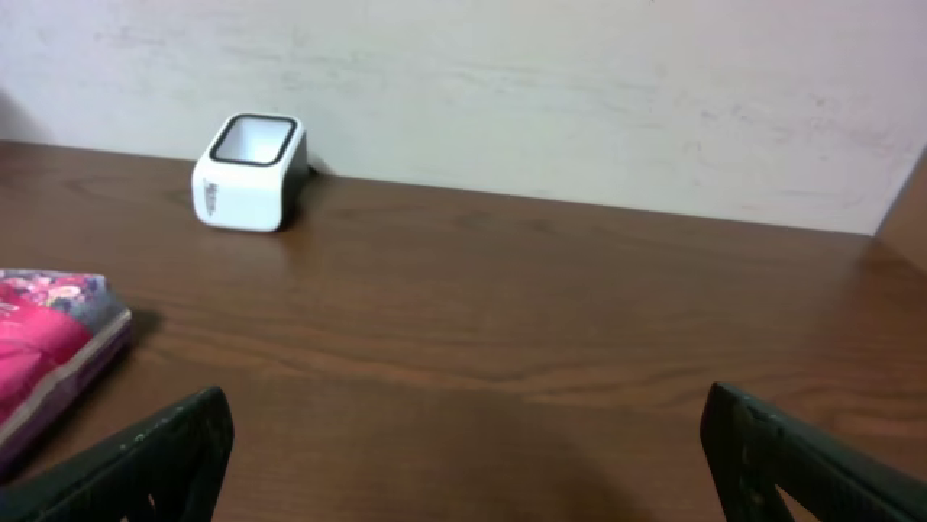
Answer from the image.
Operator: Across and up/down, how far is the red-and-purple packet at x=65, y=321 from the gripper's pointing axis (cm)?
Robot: left 22.6 cm and down 7.1 cm
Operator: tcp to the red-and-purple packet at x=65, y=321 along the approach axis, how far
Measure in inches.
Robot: 6.0 in
